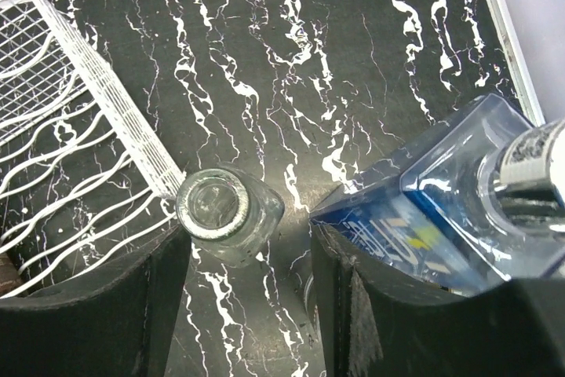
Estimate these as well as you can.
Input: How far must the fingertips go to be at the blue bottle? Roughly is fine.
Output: 8 centimeters.
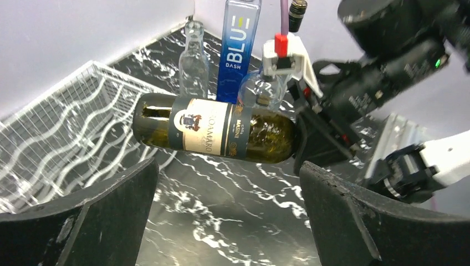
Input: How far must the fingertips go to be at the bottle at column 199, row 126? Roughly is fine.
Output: 15 centimeters.
